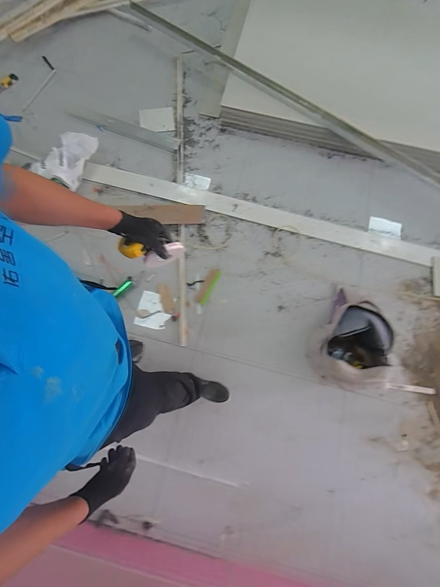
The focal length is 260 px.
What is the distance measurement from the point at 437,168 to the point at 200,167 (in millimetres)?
1223

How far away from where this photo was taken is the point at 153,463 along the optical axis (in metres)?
1.170

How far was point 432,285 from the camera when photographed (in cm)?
132.6

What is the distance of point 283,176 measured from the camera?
4.813ft

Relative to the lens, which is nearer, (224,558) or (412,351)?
(224,558)

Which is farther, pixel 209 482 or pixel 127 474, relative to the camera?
pixel 209 482

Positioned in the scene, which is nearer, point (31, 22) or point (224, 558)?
point (224, 558)

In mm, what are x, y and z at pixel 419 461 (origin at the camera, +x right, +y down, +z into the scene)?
(858, 723, 1189)

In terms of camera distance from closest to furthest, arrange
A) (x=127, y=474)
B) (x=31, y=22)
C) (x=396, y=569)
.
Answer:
(x=127, y=474)
(x=396, y=569)
(x=31, y=22)

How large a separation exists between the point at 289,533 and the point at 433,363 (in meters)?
0.985

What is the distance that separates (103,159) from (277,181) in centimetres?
98.6

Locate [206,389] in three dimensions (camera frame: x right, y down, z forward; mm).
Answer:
(-66, 434, 1186)

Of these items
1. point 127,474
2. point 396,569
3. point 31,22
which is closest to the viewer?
point 127,474

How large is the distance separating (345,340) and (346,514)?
2.361ft

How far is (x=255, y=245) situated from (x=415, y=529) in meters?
1.397

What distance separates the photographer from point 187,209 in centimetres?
142.3

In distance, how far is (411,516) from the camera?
1135 millimetres

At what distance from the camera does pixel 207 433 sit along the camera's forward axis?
1242 mm

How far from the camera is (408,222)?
1.383 meters

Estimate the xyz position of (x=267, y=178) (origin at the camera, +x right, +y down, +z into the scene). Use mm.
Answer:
(268, -663, 1473)

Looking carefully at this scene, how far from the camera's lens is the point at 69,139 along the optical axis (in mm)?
1194

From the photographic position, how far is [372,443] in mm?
1216

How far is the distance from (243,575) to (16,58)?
103.36 inches
